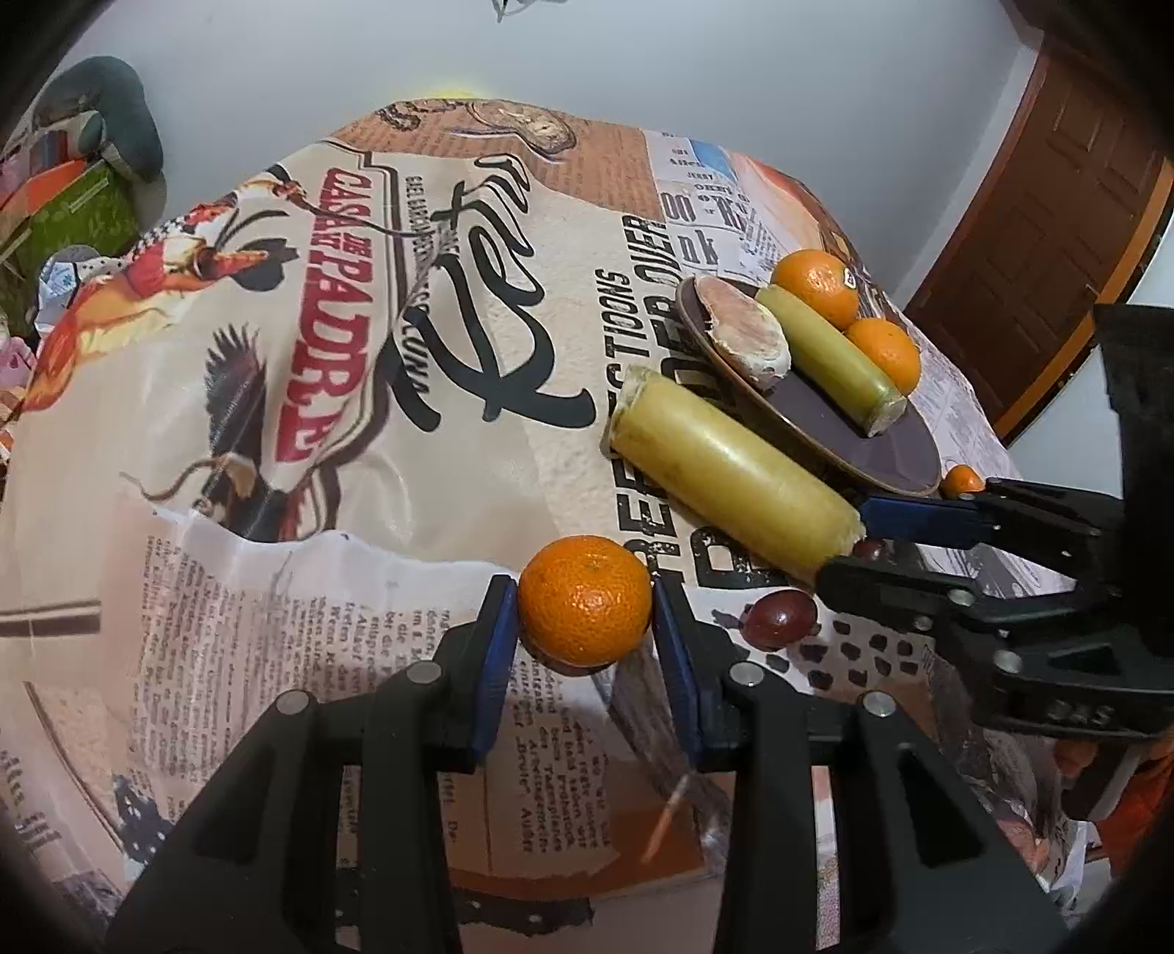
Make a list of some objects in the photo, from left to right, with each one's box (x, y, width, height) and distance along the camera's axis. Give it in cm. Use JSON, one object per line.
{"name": "dark gray plate", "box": [677, 278, 264, 218], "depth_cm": 22.6}
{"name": "red grape", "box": [741, 589, 77, 63], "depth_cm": 13.9}

